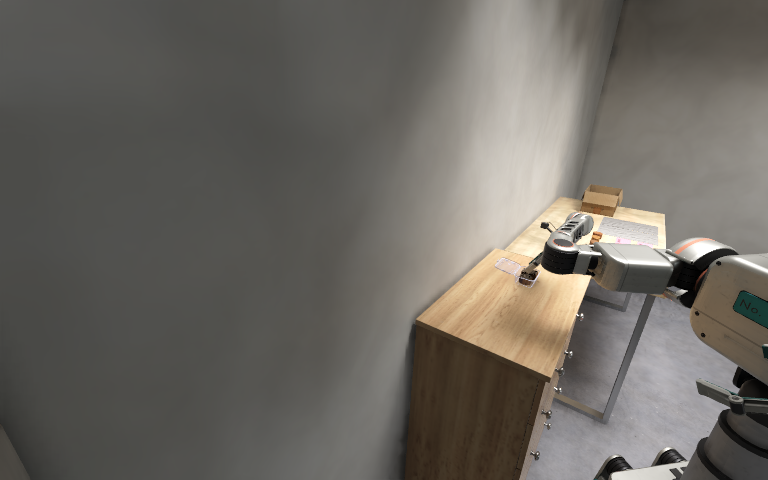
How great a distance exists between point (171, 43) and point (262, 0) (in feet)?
0.526

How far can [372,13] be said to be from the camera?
71.1 centimetres

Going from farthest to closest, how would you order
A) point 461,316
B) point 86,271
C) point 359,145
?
1. point 461,316
2. point 359,145
3. point 86,271

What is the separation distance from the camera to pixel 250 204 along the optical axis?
59.3 cm

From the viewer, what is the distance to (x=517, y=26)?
4.431ft

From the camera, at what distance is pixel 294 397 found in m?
0.817

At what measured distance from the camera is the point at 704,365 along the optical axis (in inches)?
96.27

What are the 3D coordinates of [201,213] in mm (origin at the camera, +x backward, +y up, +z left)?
(-528, 40, 274)

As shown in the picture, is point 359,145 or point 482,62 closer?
point 359,145

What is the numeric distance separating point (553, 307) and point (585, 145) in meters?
3.026

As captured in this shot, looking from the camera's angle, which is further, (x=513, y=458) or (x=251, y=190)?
(x=513, y=458)

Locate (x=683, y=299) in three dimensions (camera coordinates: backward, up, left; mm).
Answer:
(-1007, -170, -856)

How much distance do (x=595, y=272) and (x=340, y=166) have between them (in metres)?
0.842

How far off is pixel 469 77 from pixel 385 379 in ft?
3.376

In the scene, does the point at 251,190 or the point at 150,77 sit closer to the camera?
the point at 150,77

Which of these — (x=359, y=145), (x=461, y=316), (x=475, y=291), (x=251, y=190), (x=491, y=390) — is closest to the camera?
(x=251, y=190)

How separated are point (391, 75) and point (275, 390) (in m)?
0.747

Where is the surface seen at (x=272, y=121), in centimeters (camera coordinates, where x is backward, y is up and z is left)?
(-58.7, 19.7, 18.6)

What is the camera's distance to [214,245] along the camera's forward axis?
55.8 cm

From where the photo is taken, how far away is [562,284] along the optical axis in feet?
4.917

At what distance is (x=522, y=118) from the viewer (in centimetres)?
169.2

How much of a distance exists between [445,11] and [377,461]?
1483 mm

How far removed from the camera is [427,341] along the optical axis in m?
1.250
